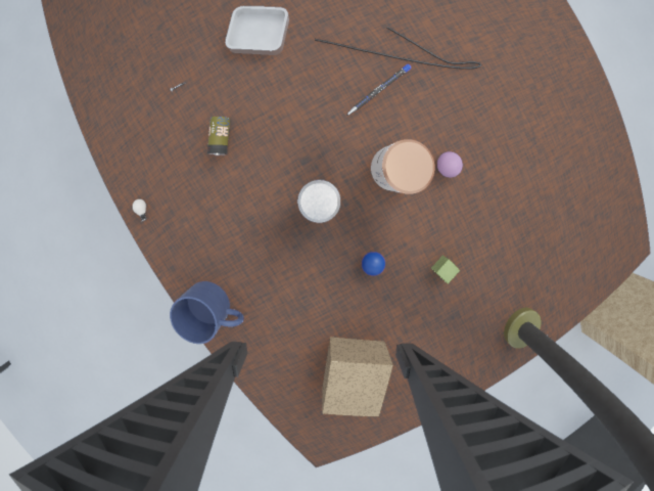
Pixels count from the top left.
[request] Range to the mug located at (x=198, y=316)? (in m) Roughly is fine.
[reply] Close to 0.56 meters.
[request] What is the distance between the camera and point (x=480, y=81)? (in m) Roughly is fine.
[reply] I'd estimate 0.47 meters.
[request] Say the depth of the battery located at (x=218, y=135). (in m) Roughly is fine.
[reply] Depth: 0.46 meters.
